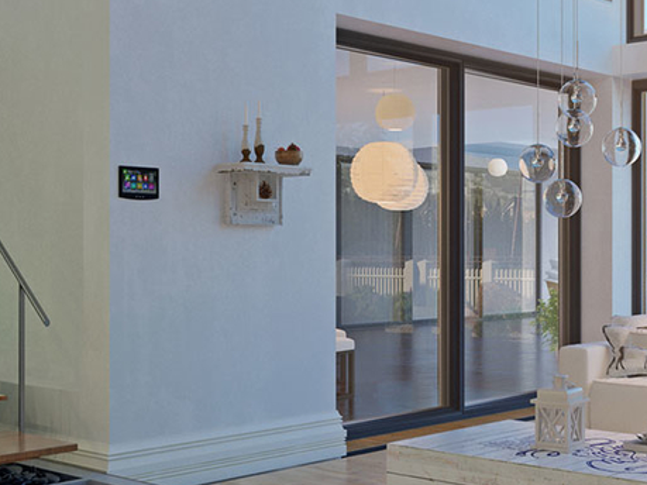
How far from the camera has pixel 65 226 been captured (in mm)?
5716

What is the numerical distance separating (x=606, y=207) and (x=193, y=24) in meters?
3.76

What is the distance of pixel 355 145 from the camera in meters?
6.86

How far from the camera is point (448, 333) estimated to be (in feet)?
24.1

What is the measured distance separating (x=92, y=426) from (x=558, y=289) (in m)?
3.98

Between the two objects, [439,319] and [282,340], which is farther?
[439,319]

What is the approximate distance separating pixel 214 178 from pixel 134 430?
4.26ft

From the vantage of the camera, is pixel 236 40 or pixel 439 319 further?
pixel 439 319

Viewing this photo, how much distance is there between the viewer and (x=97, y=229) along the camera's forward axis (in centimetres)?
548

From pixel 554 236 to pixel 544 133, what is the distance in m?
0.78

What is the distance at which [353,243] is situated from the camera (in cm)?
684

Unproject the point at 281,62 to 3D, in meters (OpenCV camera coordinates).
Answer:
(-0.21, -0.97, 6.08)

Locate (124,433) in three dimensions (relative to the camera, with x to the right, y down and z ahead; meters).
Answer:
(-0.91, 0.90, 5.45)

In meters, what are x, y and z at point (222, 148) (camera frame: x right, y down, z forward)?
(-0.50, -0.48, 5.82)

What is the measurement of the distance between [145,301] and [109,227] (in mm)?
398

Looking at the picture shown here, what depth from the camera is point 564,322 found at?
8274 mm

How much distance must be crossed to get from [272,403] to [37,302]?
4.24 feet

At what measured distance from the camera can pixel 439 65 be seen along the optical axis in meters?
7.35

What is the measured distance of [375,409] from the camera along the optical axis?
274 inches

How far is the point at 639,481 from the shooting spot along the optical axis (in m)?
4.30
